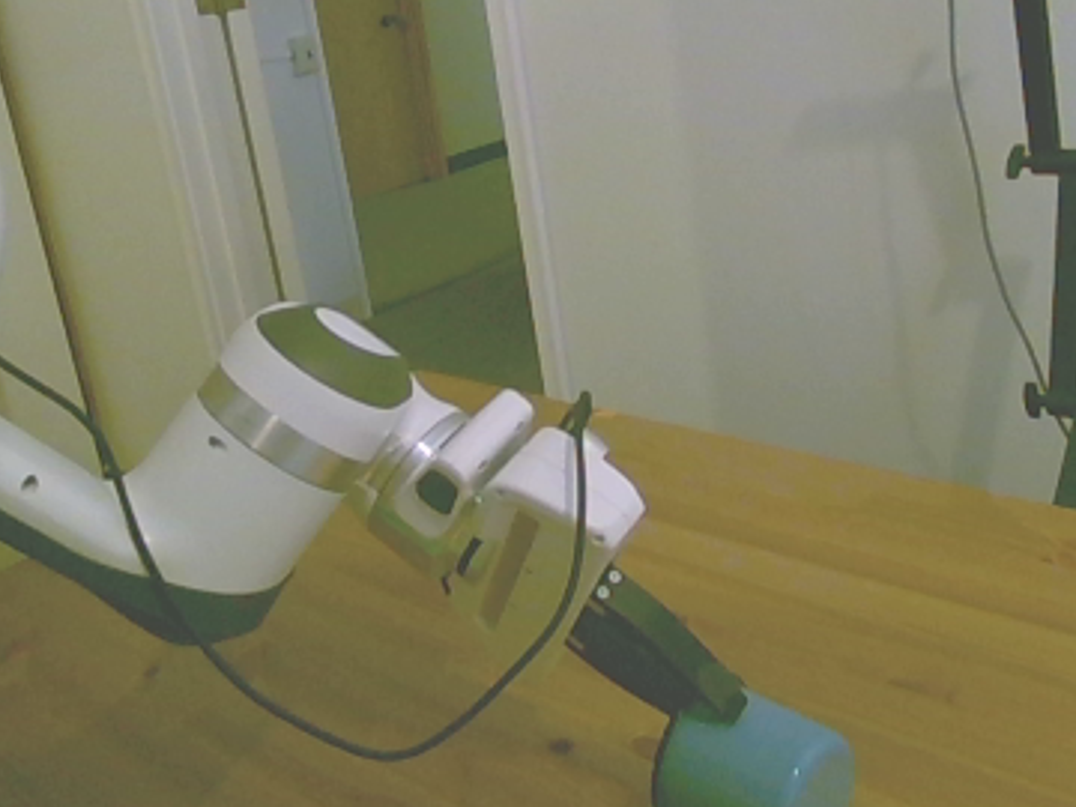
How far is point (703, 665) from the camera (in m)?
0.63
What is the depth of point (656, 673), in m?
0.66
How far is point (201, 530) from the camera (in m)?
0.57
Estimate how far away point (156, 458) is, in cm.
59.1
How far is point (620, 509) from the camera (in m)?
0.59
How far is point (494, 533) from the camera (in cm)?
64.1
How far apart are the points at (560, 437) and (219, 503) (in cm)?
17.2
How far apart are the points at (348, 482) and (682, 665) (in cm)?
20.1
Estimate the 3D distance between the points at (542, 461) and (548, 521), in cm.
3.1
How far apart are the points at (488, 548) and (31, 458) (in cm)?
24.4
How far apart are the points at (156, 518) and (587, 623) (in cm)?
24.4
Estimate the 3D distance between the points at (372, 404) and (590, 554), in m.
0.13
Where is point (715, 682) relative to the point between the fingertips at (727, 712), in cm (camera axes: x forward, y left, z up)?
-1.4, 0.8, 2.2
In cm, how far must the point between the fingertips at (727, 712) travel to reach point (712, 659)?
3.4
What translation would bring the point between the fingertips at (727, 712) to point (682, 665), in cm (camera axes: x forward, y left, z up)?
-1.6, 2.6, 3.2
